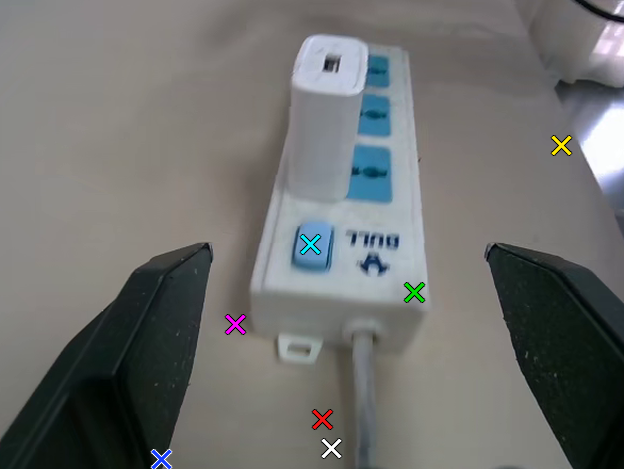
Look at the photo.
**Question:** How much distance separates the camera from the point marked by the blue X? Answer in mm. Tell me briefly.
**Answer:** Around 71 mm.

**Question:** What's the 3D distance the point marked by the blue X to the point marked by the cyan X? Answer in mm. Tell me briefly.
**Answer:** Somewhere around 76 mm.

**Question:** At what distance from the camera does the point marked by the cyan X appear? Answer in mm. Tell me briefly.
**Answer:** About 133 mm from the camera.

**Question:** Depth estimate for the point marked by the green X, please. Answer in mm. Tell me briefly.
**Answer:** Depth: 130 mm.

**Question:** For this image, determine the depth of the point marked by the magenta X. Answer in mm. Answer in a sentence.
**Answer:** It's 148 mm away.

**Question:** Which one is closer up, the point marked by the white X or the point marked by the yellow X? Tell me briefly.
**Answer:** The point marked by the white X, it seems.

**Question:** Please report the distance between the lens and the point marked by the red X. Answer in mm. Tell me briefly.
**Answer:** Estimated at 129 mm.

